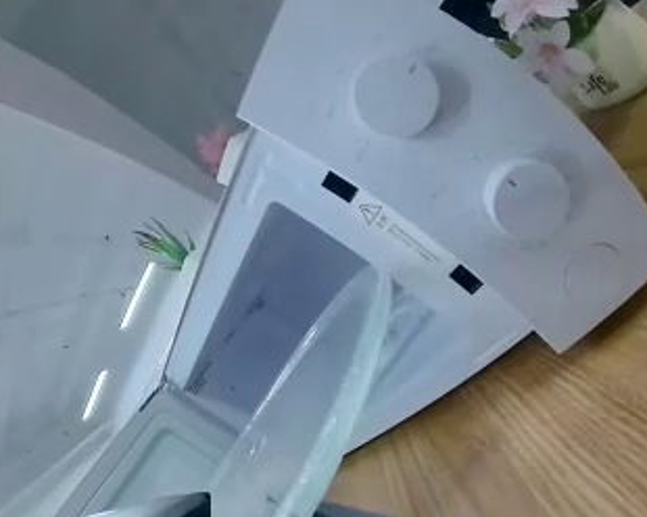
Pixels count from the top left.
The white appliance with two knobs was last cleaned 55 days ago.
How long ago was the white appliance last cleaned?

55 days ago

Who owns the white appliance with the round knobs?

The photo doesn't show who owns it, so I can't tell.

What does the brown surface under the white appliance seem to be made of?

Wood or wood-look material

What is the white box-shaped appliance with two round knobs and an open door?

It looks like a microwave oven.

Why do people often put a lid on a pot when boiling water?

A lid keeps heat in, so the water boils faster.

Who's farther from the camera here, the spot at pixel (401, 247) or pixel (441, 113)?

The spot at pixel (401, 247)

